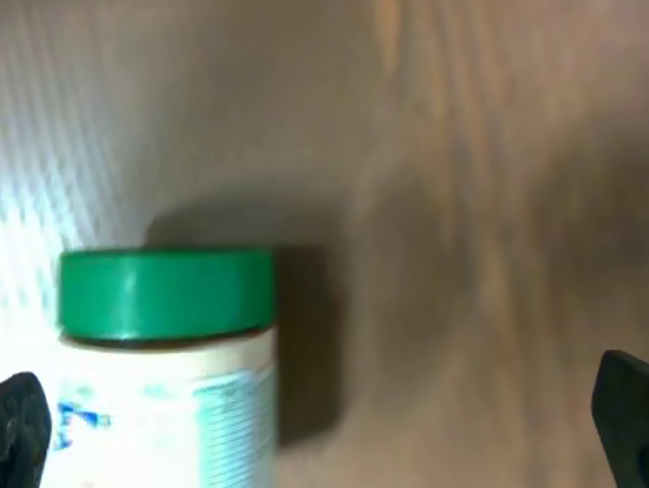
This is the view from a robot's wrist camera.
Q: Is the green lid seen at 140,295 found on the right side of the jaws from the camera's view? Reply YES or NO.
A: NO
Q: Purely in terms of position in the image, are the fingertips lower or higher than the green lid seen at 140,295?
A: lower
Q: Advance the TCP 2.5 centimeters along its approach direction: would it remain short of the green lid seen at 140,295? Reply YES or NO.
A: YES
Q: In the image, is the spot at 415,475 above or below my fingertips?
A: below
